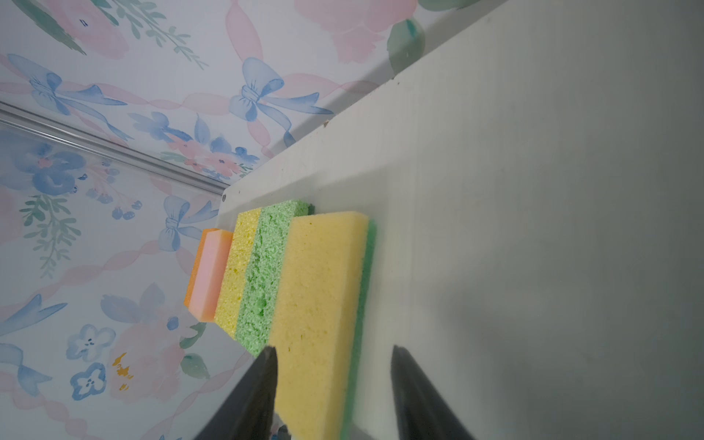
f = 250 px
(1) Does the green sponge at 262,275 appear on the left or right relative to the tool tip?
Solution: left
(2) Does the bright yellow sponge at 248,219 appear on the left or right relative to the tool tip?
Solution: left
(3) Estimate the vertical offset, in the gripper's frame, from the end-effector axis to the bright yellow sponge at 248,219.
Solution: 1.4 in down
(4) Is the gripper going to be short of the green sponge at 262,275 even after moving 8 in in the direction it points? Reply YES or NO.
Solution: NO
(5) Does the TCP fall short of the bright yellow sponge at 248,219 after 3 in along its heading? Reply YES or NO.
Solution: YES
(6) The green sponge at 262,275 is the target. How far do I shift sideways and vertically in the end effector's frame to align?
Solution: 2.2 in left and 1.7 in down
